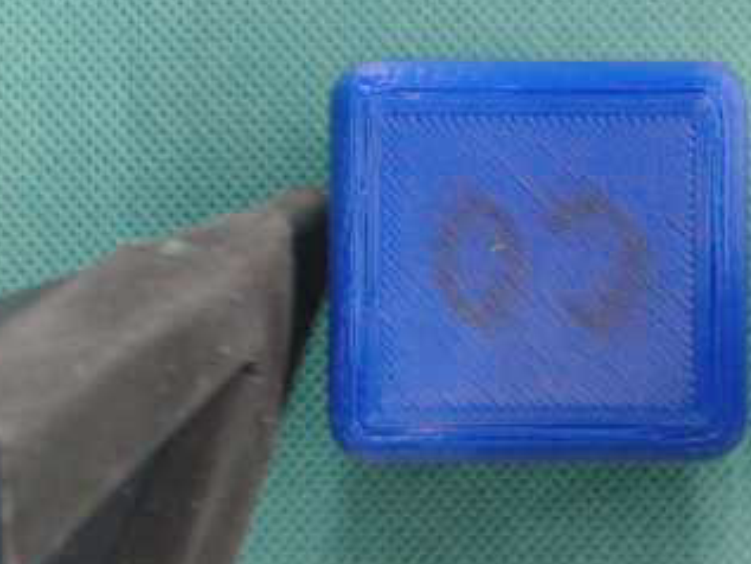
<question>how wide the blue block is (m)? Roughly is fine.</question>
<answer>About 0.04 meters.</answer>
